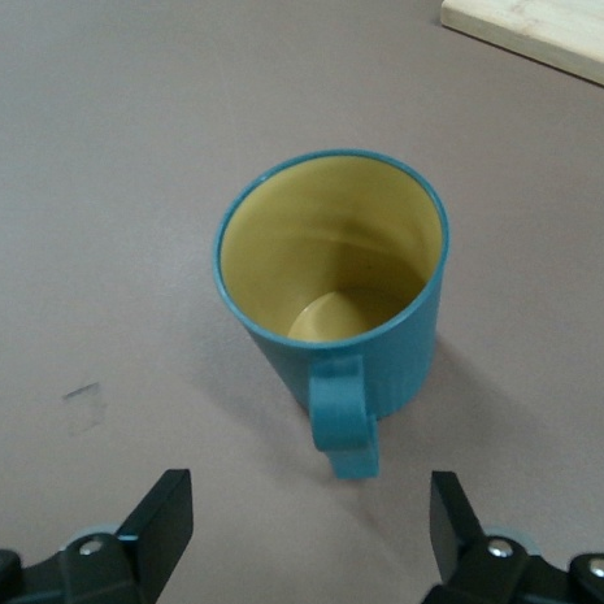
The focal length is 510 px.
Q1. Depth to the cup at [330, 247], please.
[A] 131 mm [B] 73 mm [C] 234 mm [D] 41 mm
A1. [C]

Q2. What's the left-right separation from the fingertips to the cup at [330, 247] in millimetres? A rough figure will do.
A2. Right 5 mm.

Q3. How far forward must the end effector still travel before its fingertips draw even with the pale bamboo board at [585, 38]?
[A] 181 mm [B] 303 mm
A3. [A]

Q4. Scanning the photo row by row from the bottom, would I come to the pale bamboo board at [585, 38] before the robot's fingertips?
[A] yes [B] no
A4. [B]

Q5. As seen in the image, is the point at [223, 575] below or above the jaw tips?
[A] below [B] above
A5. [A]

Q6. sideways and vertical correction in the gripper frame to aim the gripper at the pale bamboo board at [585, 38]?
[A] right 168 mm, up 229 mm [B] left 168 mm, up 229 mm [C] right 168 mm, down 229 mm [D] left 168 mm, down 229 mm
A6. [A]

